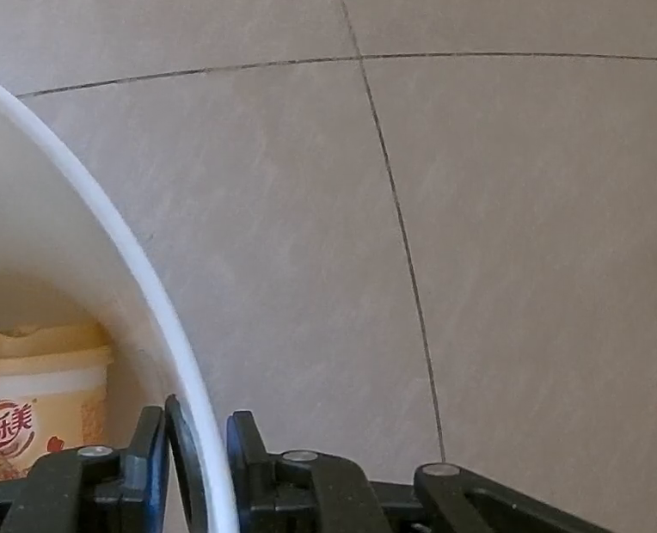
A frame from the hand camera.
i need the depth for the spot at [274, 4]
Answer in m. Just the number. 0.385
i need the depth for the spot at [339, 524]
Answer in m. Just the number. 0.075
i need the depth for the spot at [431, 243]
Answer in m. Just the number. 0.377
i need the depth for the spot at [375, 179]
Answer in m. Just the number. 0.376
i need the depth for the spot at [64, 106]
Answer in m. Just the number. 0.344
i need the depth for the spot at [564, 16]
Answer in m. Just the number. 0.437
